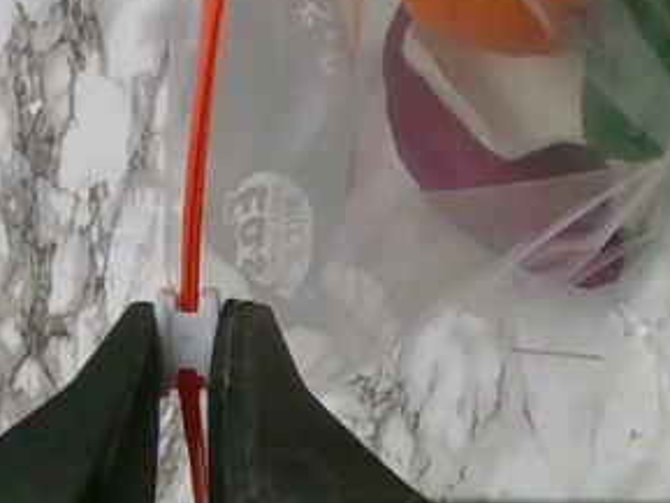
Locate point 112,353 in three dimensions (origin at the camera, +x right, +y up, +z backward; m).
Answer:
(-0.027, -0.012, -0.119)

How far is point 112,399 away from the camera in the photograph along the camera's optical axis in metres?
0.102

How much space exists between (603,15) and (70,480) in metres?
0.218

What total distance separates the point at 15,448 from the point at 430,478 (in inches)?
12.14

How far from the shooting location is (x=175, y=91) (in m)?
0.434

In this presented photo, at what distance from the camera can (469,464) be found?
376 mm

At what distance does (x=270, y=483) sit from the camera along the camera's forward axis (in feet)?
0.273

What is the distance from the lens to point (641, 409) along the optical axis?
34.8cm

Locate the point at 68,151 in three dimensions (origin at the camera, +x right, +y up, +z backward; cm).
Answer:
(-12.6, 4.7, -46.2)

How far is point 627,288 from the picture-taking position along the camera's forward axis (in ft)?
1.146

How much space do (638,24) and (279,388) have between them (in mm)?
193

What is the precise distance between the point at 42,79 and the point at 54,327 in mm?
119

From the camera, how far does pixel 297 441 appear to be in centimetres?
9.3

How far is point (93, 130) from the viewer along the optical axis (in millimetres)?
455

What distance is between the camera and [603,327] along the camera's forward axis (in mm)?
353

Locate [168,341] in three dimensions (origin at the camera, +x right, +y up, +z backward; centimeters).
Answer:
(-2.3, -1.2, -13.8)
